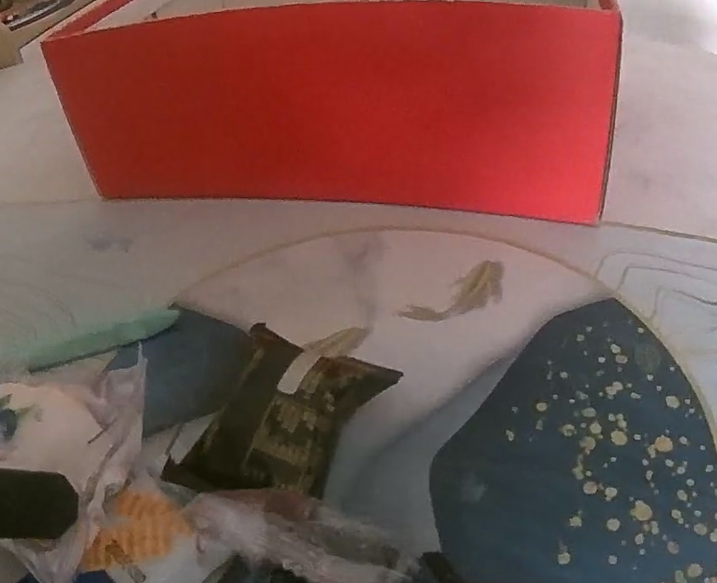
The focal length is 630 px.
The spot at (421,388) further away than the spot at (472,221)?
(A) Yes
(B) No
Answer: B
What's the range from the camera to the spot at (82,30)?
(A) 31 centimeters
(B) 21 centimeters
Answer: A
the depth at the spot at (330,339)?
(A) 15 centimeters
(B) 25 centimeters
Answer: B
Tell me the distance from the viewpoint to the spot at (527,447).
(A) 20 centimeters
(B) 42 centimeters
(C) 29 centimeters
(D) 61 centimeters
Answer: A
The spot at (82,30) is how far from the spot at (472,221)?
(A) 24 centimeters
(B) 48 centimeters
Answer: A
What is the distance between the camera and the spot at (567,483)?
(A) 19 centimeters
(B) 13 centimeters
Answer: A
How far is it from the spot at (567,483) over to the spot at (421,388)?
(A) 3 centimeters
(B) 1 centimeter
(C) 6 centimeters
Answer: C
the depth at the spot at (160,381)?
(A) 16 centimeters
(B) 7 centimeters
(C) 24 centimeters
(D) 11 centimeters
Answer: C
